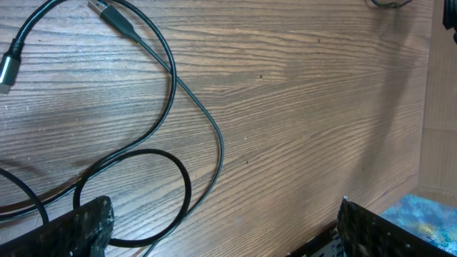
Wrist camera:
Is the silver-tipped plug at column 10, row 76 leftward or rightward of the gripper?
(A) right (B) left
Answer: B
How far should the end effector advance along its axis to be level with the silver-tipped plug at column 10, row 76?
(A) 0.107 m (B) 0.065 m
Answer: A
